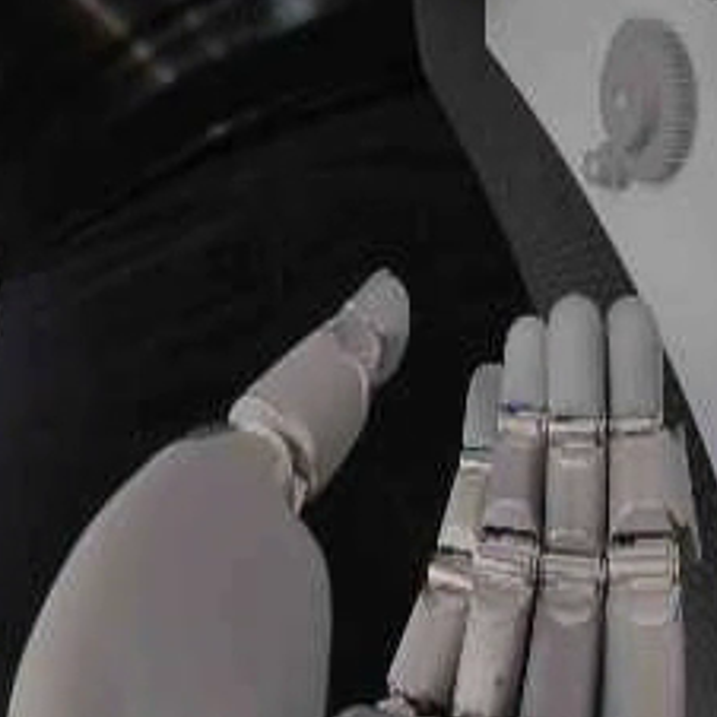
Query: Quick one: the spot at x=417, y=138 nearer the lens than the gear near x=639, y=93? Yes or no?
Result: no
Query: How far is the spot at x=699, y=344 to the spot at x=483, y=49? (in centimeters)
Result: about 30.7 centimeters
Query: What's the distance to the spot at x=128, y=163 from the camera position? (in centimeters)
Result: about 134.2 centimeters
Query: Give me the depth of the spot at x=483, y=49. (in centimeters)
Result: about 36.9 centimeters
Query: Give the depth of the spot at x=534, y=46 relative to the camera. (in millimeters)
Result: about 267 millimeters
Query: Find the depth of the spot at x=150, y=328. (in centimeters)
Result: about 107.6 centimeters
